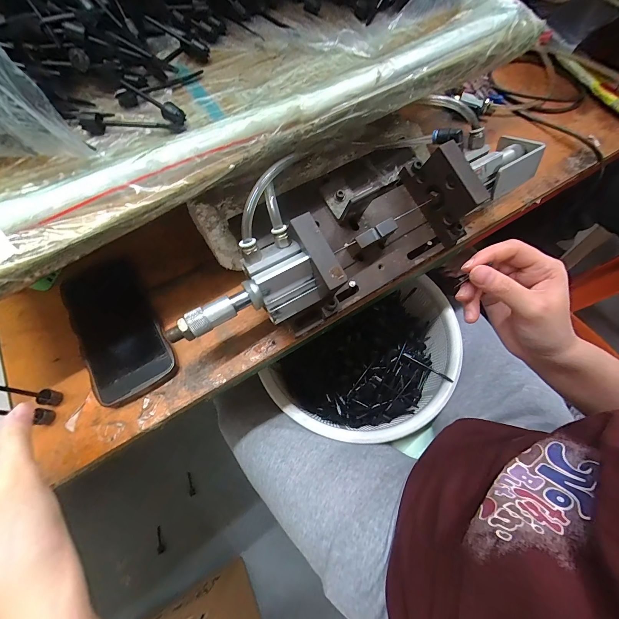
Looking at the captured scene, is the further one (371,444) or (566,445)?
(371,444)

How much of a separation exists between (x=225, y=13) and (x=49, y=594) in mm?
513

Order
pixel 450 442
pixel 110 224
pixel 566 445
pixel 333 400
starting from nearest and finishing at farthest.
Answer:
pixel 110 224
pixel 566 445
pixel 450 442
pixel 333 400

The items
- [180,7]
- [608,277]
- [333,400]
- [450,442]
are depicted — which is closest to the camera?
[180,7]

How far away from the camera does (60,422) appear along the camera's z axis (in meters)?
0.289

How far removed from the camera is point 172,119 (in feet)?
0.852

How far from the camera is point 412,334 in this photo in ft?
1.752

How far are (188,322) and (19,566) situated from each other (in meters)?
0.166

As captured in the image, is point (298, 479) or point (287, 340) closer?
point (287, 340)

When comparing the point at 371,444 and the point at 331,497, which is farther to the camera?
the point at 371,444

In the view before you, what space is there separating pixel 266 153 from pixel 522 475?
13.93 inches

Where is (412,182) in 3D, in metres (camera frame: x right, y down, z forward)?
(0.123, -0.151, 0.351)

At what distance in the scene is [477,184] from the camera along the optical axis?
0.301 meters

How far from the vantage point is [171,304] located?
34.1cm

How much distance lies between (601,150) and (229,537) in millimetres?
1221

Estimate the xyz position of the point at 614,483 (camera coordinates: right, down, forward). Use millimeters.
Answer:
(200, 114, 194)

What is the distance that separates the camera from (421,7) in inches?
13.44

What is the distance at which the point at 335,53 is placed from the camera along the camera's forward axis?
1.051ft

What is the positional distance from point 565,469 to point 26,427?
0.407 metres

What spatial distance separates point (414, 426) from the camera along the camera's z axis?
0.450 meters

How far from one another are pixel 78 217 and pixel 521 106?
65.3 centimetres

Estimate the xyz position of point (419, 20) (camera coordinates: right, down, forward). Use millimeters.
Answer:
(122, -323, 330)

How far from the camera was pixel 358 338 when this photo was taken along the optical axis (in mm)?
524
